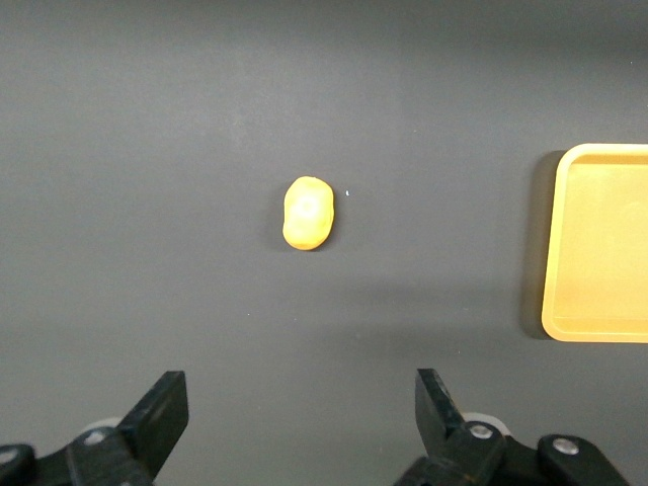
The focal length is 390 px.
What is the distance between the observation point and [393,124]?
20.29 inches

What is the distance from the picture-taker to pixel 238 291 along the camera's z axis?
0.553 metres

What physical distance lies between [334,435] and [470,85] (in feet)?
1.735

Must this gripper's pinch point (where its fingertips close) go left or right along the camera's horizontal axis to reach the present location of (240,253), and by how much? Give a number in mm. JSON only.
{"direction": "left", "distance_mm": 110}

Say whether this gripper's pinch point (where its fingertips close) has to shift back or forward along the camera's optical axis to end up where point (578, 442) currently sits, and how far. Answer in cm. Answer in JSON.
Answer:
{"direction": "back", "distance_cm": 6.6}

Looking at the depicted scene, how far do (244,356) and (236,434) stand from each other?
0.126m

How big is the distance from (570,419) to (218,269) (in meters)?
0.561

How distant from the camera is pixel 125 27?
501 millimetres

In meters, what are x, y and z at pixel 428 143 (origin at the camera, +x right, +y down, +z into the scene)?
(0.135, -0.138, 0.519)

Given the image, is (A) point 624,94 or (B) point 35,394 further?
(B) point 35,394

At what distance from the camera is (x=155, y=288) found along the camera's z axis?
55.4cm

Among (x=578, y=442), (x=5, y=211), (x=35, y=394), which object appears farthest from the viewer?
(x=35, y=394)

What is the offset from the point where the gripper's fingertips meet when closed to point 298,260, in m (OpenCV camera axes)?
(-0.030, -0.044, 0.382)

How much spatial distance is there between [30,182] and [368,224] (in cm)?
46.5

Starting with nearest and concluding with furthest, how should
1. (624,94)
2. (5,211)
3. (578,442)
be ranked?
(578,442) → (624,94) → (5,211)

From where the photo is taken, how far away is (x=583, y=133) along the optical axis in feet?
1.686

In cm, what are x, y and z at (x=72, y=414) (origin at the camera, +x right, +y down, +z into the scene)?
(-38.4, 25.2, 58.6)

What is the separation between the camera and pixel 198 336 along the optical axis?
0.565 m

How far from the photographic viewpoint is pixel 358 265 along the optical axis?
546 millimetres

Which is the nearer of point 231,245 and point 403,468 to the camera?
point 231,245

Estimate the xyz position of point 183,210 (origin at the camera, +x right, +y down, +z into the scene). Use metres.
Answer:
(-0.196, -0.051, 0.536)

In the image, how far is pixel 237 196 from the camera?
0.533 metres

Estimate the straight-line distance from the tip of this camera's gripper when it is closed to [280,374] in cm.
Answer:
42.9

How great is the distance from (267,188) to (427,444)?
0.439 meters

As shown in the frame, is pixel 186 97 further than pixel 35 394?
No

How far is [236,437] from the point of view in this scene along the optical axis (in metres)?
0.588

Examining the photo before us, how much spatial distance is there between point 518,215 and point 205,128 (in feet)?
1.439
